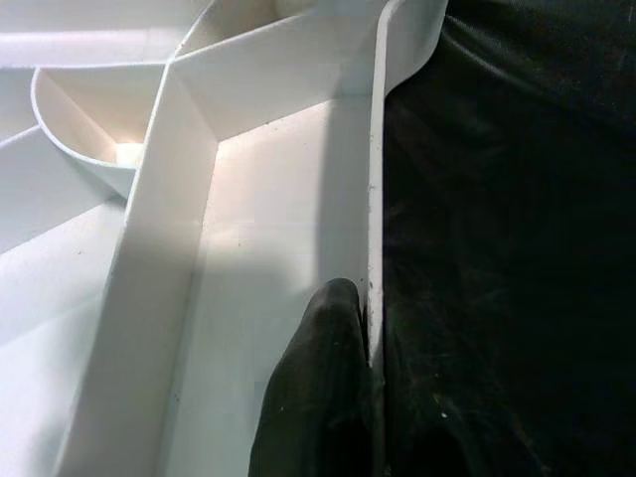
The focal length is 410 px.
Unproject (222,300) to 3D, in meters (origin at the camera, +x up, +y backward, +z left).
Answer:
(-0.017, -0.112, 0.028)

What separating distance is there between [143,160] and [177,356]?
0.05 metres

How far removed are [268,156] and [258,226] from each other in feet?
0.09

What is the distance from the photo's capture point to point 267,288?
0.11 meters

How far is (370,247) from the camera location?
0.231ft

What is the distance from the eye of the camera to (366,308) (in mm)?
71

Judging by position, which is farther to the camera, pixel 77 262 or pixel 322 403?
pixel 77 262

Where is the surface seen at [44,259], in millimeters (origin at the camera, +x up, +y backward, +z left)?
(-7, -130, 91)

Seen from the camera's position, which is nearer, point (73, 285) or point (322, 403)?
point (322, 403)

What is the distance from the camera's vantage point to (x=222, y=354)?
104 mm

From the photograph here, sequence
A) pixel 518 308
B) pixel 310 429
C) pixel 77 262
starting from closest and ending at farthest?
pixel 310 429 < pixel 518 308 < pixel 77 262

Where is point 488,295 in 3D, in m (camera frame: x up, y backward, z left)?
(-0.013, -0.095, -0.040)

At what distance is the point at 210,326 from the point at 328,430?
68 mm

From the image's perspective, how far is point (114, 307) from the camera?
0.08 m

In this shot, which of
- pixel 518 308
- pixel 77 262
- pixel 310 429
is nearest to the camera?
pixel 310 429

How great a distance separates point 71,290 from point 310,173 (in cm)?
8.3

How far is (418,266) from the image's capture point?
0.335 feet

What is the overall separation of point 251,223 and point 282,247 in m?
0.01

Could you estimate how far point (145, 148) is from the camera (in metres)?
0.10

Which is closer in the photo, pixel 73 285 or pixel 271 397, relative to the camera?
pixel 271 397

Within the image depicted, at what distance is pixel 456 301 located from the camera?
95mm

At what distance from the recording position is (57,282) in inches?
4.93
